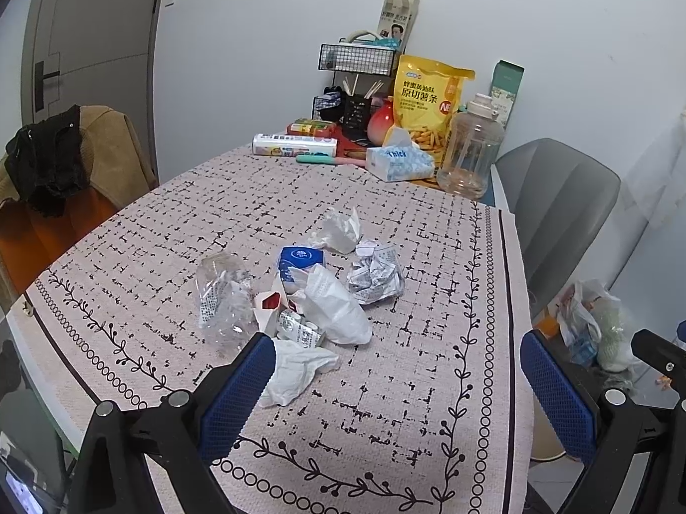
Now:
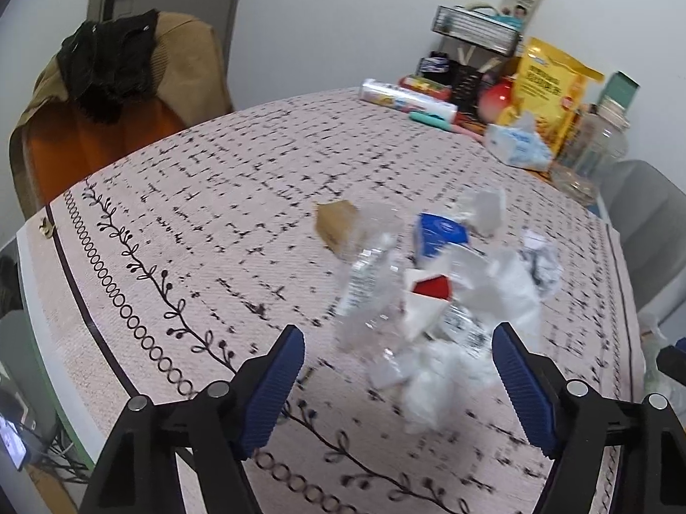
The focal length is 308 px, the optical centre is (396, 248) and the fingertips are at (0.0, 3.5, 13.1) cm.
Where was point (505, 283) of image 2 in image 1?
[313, 290]
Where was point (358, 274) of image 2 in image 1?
[204, 300]
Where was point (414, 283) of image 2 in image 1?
[262, 302]
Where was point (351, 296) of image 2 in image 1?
[202, 315]
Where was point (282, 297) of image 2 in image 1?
[183, 328]
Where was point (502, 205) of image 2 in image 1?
[350, 224]
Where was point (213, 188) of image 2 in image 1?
[137, 260]
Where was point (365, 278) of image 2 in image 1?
[207, 302]
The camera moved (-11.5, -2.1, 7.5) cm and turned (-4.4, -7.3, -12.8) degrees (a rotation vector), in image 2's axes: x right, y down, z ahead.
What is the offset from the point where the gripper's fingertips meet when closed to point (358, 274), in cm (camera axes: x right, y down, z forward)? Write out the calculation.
Match in image 1: (204, 300)
Lens distortion: too large to triangulate
Estimated depth ≈ 16.3 cm
Right of the camera = (x − centre x) × depth / focal length = (358 − 396) × 16.3 / 308 = -2.0 cm
Down from the camera = (y − centre y) × depth / focal length = (274 − 248) × 16.3 / 308 = 1.4 cm
Offset = (right, down, depth) − fingertips = (-2.0, 1.4, 16.3) − (0.0, 3.5, 13.1) = (-2.0, -2.1, 3.2) cm
Between the fingers? no
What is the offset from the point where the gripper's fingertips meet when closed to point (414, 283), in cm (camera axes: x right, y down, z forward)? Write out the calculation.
Match in image 1: (262, 302)
Lens distortion: too large to triangulate
Estimated depth ≈ 22.1 cm
Right of the camera = (x − centre x) × depth / focal length = (414 − 396) × 22.1 / 308 = 1.3 cm
Down from the camera = (y − centre y) × depth / focal length = (283 − 248) × 22.1 / 308 = 2.5 cm
Offset = (right, down, depth) − fingertips = (1.3, 2.5, 22.1) − (0.0, 3.5, 13.1) = (1.3, -1.0, 9.0) cm
Between the fingers? no
